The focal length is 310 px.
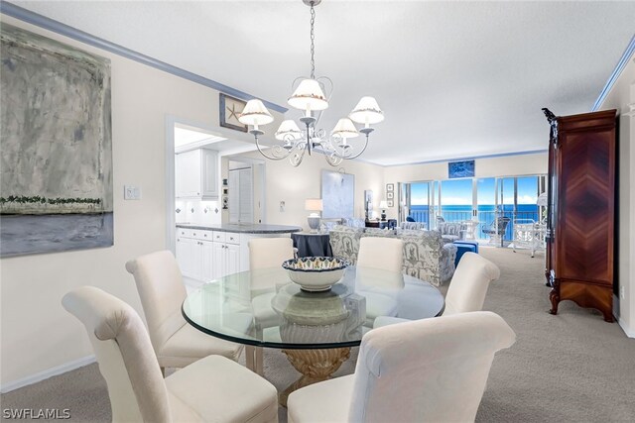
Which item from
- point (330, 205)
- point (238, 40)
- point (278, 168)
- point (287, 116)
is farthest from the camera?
point (330, 205)

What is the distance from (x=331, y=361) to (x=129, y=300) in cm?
187

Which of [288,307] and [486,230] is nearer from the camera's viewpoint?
[288,307]

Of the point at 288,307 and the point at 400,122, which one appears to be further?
the point at 400,122

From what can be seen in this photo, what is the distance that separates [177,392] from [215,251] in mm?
3103

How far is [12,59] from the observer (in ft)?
6.45

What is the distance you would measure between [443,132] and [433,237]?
2370 millimetres

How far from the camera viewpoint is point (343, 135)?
279cm

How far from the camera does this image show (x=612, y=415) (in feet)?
5.56

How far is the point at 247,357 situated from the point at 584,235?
3.40m

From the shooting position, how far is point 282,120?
4.12 m

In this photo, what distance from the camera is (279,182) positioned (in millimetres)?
6160

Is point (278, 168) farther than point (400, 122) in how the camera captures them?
Yes

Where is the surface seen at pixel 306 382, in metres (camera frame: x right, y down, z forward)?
(-0.07, 1.01, 1.82)

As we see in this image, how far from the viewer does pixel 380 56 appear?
8.73 ft

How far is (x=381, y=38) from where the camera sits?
92.8 inches

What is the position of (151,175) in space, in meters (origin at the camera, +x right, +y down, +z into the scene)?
(-1.46, -0.31, 2.72)

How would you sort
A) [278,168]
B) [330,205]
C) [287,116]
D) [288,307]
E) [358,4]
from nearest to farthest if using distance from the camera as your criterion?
1. [288,307]
2. [358,4]
3. [287,116]
4. [278,168]
5. [330,205]

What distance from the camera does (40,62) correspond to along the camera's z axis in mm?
2082

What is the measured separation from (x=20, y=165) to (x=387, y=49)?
9.03ft

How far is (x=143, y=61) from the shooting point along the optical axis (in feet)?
8.67

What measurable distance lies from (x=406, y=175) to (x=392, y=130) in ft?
16.0

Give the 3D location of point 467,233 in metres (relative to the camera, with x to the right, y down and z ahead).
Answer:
(4.36, 0.63, 8.96)
